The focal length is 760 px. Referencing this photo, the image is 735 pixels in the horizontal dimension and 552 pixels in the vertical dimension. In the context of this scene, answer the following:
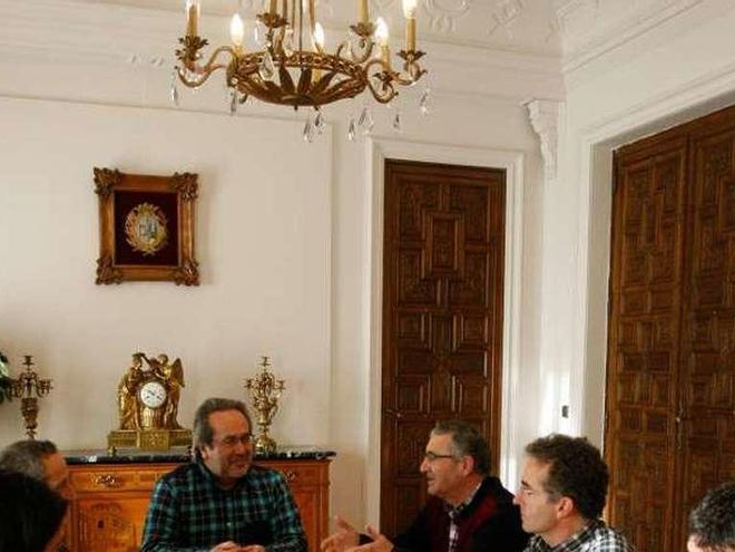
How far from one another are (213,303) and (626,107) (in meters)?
2.69

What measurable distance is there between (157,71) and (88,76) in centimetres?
39

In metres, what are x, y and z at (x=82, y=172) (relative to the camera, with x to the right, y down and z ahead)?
(-1.63, -0.59, 4.33)

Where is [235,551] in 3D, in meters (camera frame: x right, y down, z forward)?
(-0.41, 0.85, 2.34)

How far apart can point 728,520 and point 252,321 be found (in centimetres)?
332

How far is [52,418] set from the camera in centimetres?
428

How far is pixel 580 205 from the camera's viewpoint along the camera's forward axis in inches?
192

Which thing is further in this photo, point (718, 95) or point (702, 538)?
point (718, 95)

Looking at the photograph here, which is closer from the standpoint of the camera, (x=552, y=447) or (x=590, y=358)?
(x=552, y=447)

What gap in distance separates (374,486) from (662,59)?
9.98 feet

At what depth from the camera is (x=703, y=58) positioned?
3966 mm

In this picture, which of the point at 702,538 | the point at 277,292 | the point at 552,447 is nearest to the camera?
the point at 702,538

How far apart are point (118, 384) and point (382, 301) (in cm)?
169

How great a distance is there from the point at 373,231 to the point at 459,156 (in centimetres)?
79

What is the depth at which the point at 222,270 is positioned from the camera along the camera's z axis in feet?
15.0

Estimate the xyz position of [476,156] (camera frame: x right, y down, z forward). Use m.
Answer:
(0.72, -0.79, 5.10)

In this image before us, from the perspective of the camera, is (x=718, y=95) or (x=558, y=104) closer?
(x=718, y=95)

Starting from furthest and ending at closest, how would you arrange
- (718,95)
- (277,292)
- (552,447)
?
(277,292), (718,95), (552,447)

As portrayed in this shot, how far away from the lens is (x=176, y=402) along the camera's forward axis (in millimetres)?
4271

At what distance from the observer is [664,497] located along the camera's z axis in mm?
4269

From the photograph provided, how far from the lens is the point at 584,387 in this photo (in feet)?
15.7

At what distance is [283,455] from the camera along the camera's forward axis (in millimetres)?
4273

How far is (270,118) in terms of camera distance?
467 centimetres
